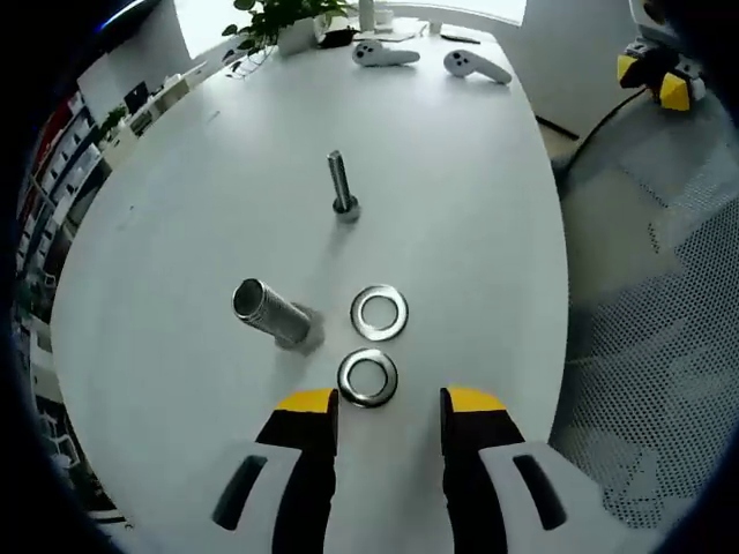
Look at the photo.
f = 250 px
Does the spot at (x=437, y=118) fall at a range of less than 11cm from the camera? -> No.
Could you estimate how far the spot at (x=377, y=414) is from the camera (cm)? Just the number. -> 13.0
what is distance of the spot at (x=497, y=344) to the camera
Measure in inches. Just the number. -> 5.7
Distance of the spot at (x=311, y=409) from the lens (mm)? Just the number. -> 83
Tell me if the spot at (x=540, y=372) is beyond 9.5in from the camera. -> No.
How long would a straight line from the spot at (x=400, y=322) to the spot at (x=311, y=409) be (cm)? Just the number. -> 8.1
